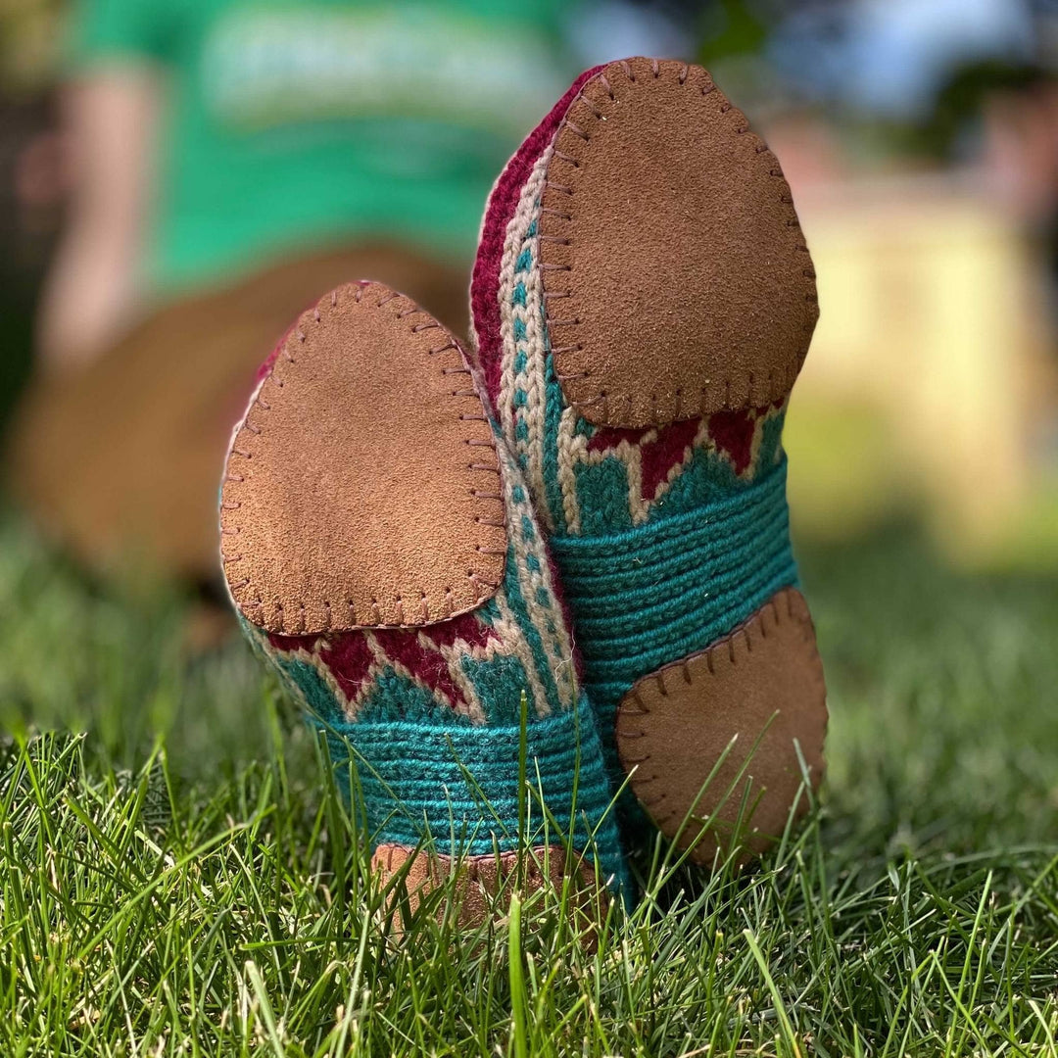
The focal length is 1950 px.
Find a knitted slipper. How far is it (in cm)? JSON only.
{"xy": [661, 433], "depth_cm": 57.1}
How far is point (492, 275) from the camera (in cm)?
57.5
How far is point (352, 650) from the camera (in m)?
0.561
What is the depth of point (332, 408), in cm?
56.4
